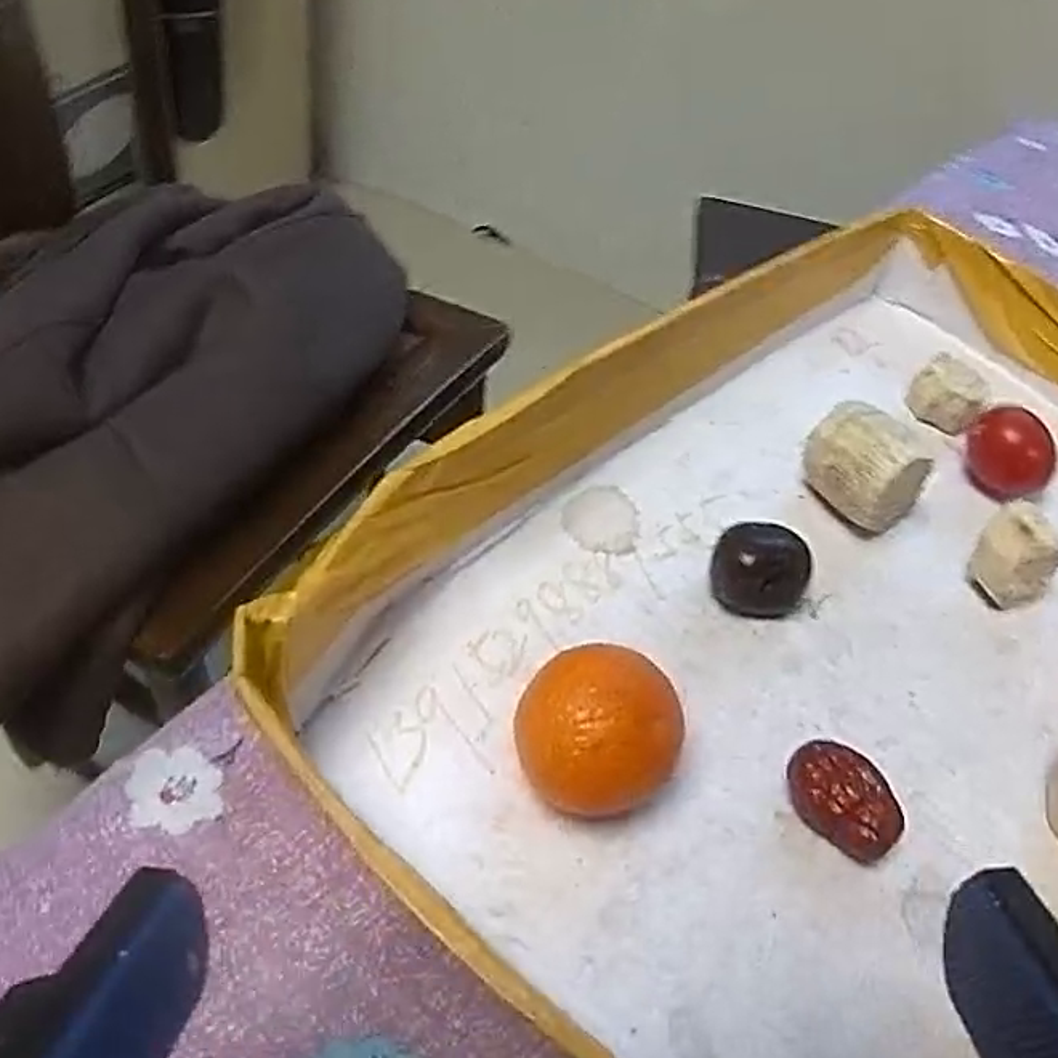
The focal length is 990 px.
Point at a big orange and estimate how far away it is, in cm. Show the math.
Location: (600, 715)
Endpoints: (536, 791), (659, 669)
Size in pixels = √((659 - 536)² + (791 - 669)²) = 173 px
Real size ≈ 3.5 cm
Depth = focal length · real size / size in pixels = 990 · 3.5 / 173 = 20.0 cm
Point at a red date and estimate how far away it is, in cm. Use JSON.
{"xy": [840, 795], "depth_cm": 20.3}
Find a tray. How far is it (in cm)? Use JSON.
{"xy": [751, 983], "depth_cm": 18.7}
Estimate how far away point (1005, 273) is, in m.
0.34
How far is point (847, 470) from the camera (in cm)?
26.2
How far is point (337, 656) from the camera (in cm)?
21.1
